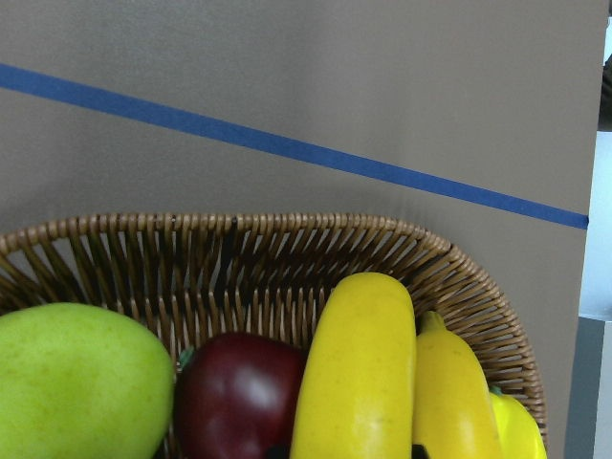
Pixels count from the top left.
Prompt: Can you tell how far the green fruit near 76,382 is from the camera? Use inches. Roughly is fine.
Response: The depth is 5 inches.

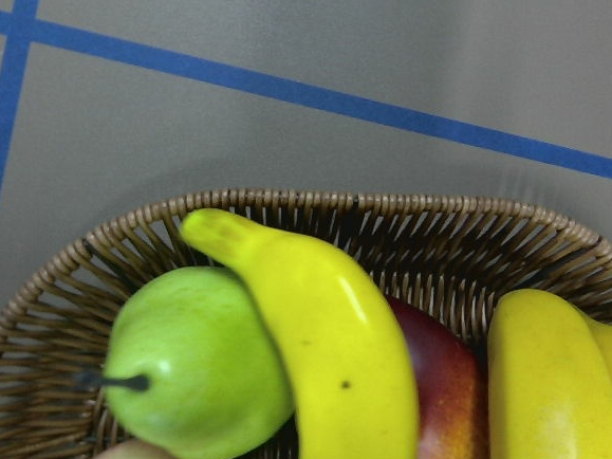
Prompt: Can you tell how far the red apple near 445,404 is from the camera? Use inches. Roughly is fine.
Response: The depth is 6 inches.

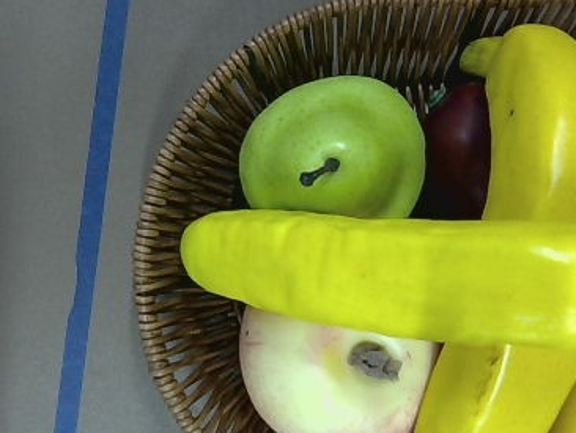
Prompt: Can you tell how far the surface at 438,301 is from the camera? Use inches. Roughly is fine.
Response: The depth is 9 inches.

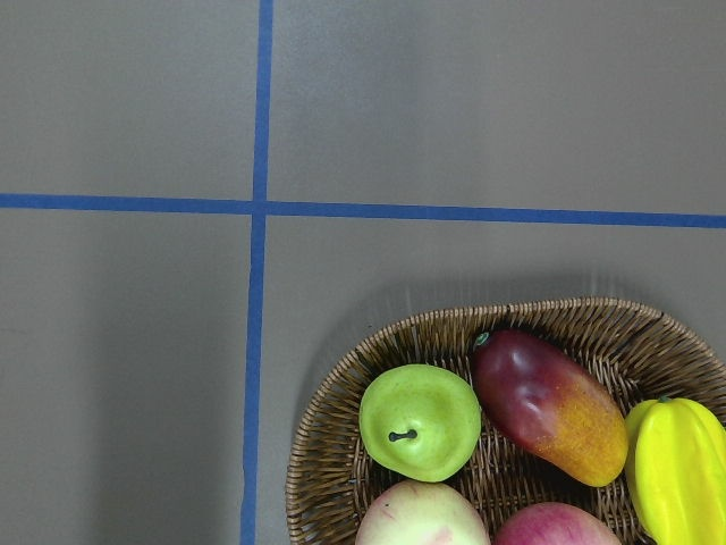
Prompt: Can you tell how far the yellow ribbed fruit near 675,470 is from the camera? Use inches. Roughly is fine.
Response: The depth is 12 inches.

